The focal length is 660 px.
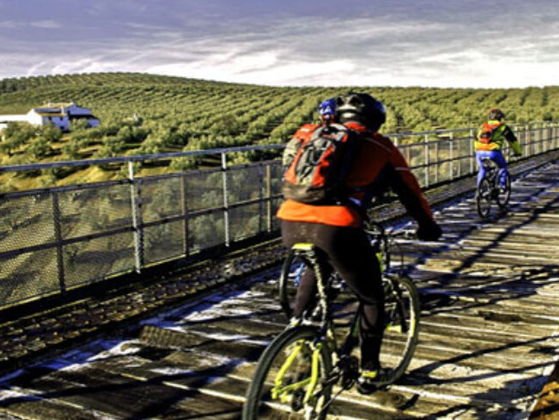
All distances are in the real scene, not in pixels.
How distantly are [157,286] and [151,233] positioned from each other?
0.92m

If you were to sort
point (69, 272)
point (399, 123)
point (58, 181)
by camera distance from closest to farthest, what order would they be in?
point (69, 272), point (58, 181), point (399, 123)

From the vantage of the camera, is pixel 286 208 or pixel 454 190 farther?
pixel 454 190

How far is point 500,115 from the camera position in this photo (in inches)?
470

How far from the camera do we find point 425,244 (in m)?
9.77

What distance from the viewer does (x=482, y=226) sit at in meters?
11.3

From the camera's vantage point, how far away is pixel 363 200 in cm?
361

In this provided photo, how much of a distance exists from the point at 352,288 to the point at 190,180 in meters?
5.39

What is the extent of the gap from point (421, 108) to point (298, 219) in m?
69.5

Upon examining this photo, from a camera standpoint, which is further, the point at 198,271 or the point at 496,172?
the point at 496,172

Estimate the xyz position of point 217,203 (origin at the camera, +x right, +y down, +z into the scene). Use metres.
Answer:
(-0.89, -0.09, 9.42)

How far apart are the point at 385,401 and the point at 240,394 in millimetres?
992

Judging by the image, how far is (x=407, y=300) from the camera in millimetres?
4729

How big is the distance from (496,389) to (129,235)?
4.82 m

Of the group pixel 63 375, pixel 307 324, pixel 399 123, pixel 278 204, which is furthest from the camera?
pixel 399 123

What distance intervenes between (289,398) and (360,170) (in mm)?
1252

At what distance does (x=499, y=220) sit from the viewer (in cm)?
1200

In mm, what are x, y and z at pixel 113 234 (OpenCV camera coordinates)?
(-1923, 286, 7687)

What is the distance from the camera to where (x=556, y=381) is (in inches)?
182

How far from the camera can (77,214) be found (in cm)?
726

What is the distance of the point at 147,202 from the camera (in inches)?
324

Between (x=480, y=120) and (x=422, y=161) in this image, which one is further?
(x=480, y=120)

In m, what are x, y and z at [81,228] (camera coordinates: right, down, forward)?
(-2.17, 0.21, 7.32)
